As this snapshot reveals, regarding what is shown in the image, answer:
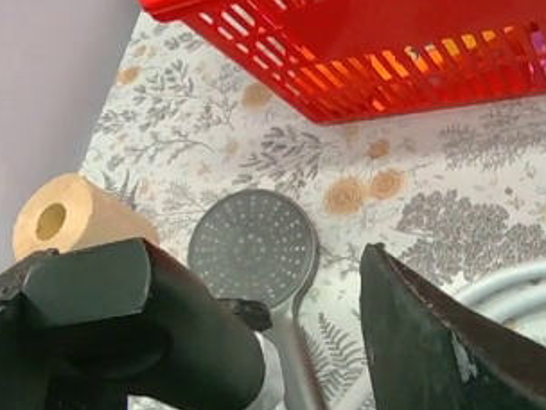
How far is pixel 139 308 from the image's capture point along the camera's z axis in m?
0.11

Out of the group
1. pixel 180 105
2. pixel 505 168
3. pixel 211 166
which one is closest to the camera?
pixel 505 168

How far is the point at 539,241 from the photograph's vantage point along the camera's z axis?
547 millimetres

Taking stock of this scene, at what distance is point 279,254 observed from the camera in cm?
62.5

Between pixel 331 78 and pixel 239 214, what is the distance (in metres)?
0.15

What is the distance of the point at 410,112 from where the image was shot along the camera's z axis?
65.6 centimetres

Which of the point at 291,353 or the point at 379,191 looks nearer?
the point at 291,353

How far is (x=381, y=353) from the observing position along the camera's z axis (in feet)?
0.44

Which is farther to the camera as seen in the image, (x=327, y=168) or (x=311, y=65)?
(x=327, y=168)

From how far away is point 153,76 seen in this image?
87.9cm

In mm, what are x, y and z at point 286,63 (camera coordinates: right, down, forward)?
(10, -118, 591)

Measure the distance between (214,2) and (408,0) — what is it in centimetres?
13.6

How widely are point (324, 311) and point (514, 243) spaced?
16.3cm

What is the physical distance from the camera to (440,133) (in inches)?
24.86

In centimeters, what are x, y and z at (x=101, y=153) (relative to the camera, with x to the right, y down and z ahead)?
(-21.4, -6.4, 86.3)

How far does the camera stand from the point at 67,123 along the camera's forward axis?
0.92m

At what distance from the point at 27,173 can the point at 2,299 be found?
80.5 centimetres

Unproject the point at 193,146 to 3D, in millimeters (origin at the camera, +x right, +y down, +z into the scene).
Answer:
(-90, -65, 784)

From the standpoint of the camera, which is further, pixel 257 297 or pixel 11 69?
pixel 11 69

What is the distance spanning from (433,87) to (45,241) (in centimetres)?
38.6

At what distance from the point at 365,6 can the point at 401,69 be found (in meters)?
0.10

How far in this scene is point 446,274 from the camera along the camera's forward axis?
22.52 inches

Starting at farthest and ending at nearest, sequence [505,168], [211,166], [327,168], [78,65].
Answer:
[78,65]
[211,166]
[327,168]
[505,168]
